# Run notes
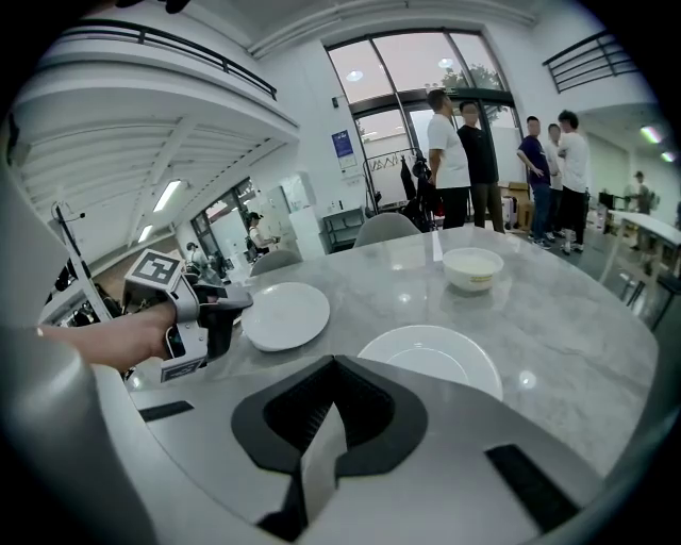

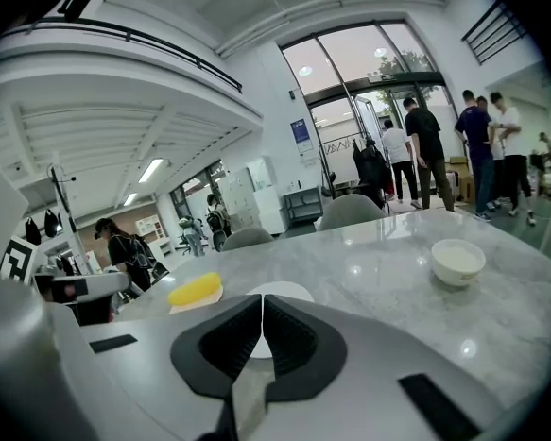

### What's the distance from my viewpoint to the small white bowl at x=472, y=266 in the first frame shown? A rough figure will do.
22 cm

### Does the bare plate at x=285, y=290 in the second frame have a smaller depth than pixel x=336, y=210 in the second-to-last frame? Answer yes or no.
yes

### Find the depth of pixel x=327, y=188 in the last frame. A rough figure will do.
279 cm

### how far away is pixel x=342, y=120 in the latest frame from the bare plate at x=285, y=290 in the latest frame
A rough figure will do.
354 cm

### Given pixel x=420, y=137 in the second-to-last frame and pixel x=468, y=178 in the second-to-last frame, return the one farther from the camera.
pixel x=420, y=137 in the second-to-last frame

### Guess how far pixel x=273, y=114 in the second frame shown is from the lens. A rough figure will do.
274 cm

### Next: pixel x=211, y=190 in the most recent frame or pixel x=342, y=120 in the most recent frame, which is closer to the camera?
pixel x=342, y=120 in the most recent frame

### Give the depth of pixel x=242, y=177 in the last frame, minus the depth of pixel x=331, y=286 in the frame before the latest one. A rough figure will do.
262 cm

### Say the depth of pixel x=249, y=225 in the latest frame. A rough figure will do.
328 cm

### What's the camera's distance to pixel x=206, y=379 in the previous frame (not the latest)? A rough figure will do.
20 cm

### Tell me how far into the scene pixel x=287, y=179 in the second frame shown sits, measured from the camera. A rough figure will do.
306 cm

